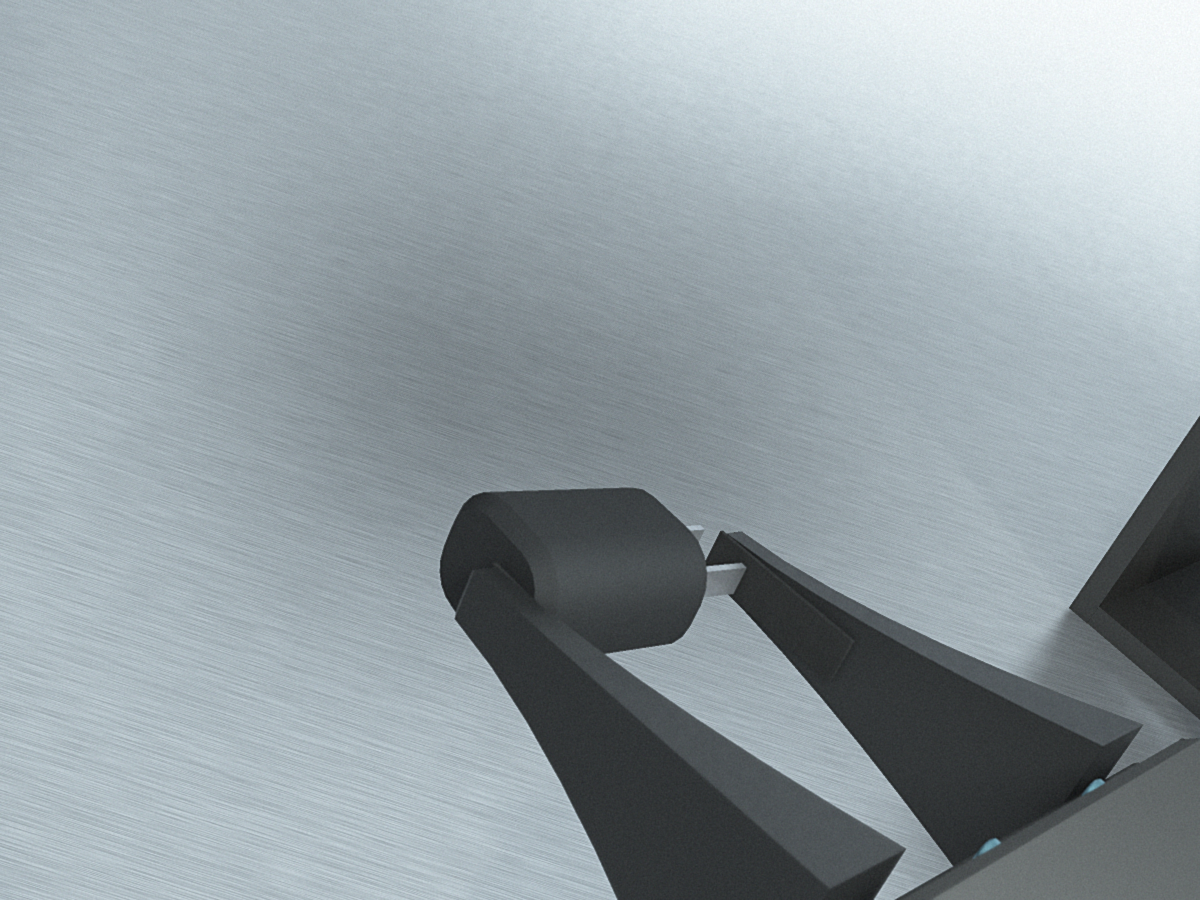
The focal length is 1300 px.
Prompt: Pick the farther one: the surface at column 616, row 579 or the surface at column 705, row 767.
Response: surface at column 616, row 579

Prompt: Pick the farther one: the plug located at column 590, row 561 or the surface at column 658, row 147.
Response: surface at column 658, row 147

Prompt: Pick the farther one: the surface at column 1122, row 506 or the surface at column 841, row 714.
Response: surface at column 1122, row 506

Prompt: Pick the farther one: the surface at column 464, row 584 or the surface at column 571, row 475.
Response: surface at column 571, row 475

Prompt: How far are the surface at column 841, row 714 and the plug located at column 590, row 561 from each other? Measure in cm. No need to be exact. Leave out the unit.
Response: 6

